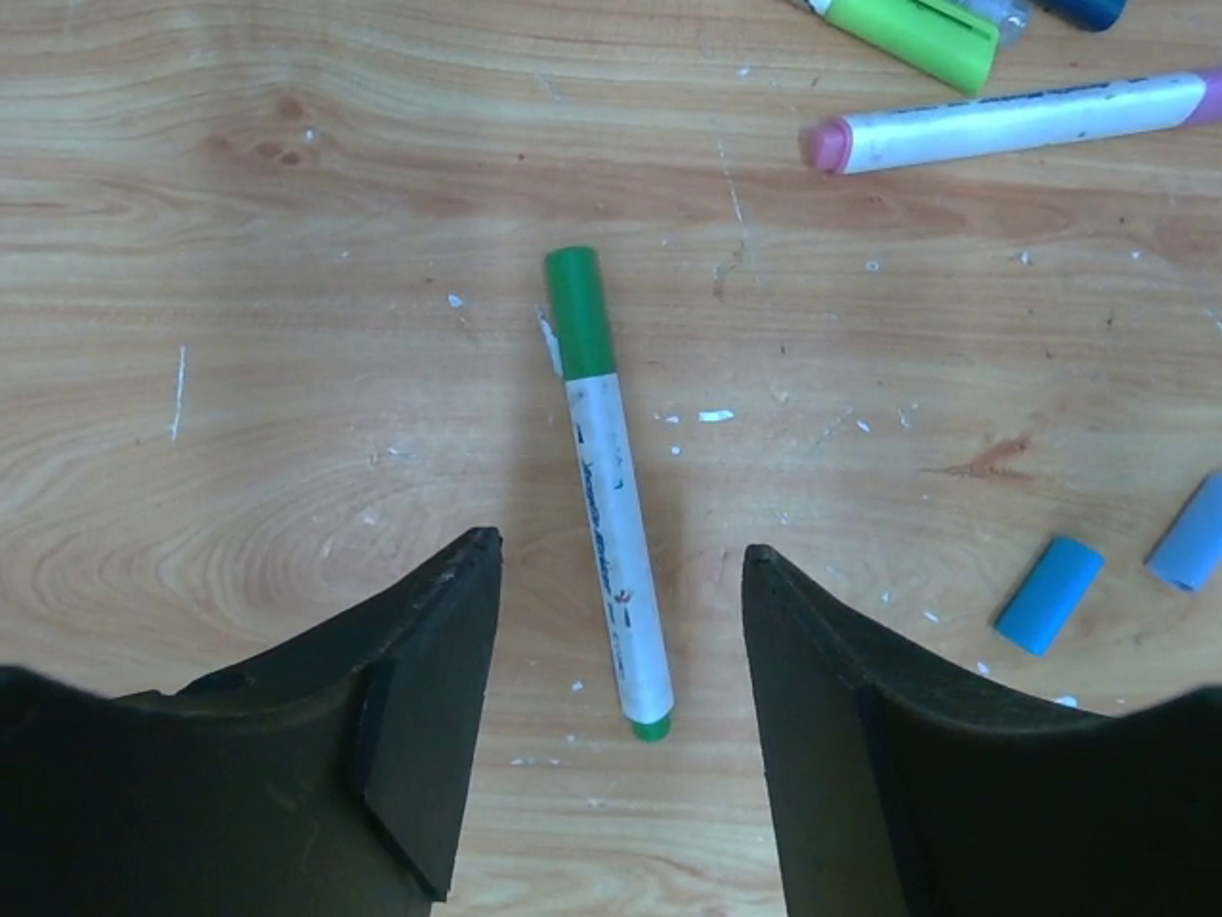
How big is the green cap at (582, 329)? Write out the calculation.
Actual size ≈ 3.0 cm
Endpoints: (568, 249), (591, 375)
Size in pixels = sqrt((591 - 568)^2 + (375 - 249)^2) = 128 px
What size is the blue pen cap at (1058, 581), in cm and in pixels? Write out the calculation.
Actual size ≈ 3.0 cm
Endpoints: (1018, 642), (1082, 545)
Size in pixels = sqrt((1082 - 1018)^2 + (642 - 545)^2) = 116 px
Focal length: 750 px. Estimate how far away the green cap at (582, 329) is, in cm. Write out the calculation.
Distance from the camera = focal length * actual size / size in pixels = 750 * 3.0 / 128 = 17.6 cm
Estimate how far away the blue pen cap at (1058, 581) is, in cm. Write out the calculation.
Distance from the camera = focal length * actual size / size in pixels = 750 * 3.0 / 116 = 19.4 cm
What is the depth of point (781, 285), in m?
0.19
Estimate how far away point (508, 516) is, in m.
0.19
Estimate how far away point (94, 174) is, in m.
0.17
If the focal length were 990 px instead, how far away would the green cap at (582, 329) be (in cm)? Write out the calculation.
Distance from the camera = focal length * actual size / size in pixels = 990 * 3.0 / 128 = 23.2 cm
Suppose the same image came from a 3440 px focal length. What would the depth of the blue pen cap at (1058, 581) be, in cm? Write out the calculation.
Distance from the camera = focal length * actual size / size in pixels = 3440 * 3.0 / 116 = 89.0 cm
